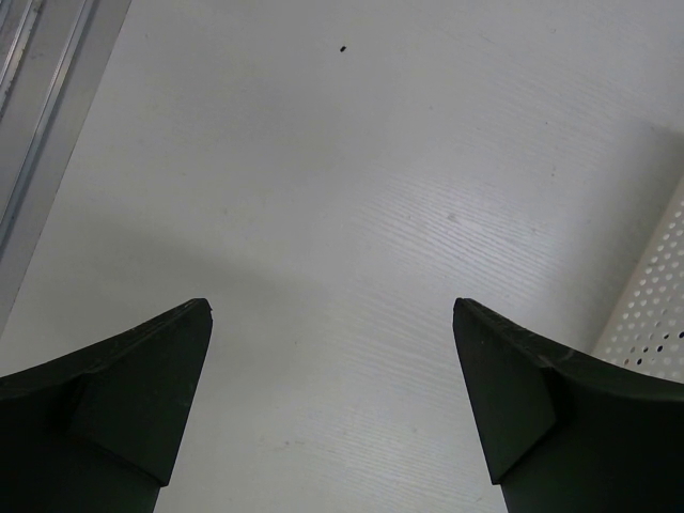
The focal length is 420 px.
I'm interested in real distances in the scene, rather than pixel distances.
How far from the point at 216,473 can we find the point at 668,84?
42.7cm

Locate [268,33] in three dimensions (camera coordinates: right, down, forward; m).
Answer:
(-0.050, -0.150, 0.272)

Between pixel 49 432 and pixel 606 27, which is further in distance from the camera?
pixel 606 27

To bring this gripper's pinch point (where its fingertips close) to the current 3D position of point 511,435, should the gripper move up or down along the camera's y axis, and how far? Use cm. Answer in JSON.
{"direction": "down", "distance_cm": 2.4}

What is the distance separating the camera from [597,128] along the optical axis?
0.983 feet

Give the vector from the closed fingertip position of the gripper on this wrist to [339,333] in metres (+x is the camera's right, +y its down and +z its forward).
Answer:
(0.002, 0.033, 0.139)

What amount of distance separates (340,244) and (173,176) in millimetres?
118

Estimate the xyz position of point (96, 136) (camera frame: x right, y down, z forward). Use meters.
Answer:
(-0.159, -0.081, 0.265)

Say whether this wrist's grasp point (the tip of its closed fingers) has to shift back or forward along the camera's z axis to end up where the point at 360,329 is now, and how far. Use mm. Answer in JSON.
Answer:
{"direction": "forward", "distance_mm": 140}

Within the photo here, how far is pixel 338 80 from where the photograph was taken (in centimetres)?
27.9

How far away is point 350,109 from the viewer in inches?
11.04

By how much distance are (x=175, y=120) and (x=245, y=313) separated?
0.134 m

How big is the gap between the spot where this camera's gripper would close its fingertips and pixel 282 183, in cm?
15.1

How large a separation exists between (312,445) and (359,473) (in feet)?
0.133

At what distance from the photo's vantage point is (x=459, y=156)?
290 mm

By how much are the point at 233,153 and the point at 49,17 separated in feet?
0.489

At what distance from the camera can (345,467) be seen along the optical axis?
0.967 feet

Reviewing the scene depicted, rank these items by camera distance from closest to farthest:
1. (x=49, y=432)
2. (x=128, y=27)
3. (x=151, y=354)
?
(x=49, y=432), (x=151, y=354), (x=128, y=27)

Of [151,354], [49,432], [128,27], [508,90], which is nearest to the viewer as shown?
[49,432]

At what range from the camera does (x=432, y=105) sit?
0.939 feet

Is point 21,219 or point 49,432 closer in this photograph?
point 49,432

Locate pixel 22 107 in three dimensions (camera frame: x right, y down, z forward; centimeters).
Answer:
(-21.2, -10.2, 27.3)

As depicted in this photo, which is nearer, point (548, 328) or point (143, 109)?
point (143, 109)

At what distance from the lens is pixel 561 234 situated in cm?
30.1

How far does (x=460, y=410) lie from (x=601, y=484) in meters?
0.249

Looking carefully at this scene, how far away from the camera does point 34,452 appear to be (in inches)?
2.58

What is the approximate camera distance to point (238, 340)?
0.924 feet
